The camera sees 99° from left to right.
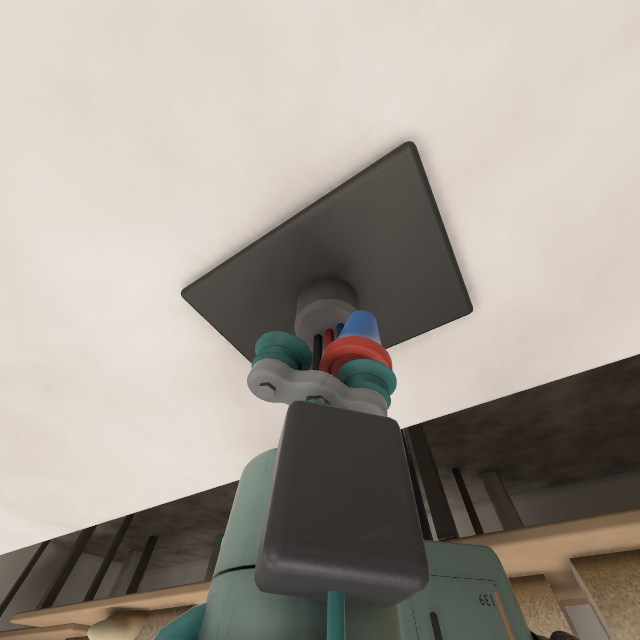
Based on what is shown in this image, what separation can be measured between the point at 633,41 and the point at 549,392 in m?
1.872

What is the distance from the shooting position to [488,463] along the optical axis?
2049 millimetres

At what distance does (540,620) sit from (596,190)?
4.871ft

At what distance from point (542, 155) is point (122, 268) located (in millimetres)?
428

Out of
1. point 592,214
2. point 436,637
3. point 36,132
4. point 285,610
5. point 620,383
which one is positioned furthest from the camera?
point 620,383

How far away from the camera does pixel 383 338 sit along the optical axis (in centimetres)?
33.9

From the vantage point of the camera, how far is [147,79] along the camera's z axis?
212 mm

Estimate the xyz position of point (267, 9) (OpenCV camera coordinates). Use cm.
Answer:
(-3.6, -21.6, 19.0)

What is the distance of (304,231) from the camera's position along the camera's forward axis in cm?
26.3

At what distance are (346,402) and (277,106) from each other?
0.772ft

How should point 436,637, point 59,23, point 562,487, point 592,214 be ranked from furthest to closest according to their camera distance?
point 562,487 → point 436,637 → point 592,214 → point 59,23

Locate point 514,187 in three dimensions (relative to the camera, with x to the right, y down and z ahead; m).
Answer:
(0.180, -0.123, 0.253)

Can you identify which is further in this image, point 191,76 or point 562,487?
point 562,487

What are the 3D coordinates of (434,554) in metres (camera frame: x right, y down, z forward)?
(0.244, 0.500, 0.584)

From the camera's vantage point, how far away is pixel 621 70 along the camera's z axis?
206 mm

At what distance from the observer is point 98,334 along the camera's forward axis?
36.2 centimetres

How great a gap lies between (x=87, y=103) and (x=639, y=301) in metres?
0.593

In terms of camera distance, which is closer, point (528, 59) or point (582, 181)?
point (528, 59)

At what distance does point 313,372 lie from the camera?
5.15 inches

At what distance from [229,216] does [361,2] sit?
0.607ft

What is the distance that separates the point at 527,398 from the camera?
1.613 m

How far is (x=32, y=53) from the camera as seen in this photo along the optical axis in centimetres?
20.5
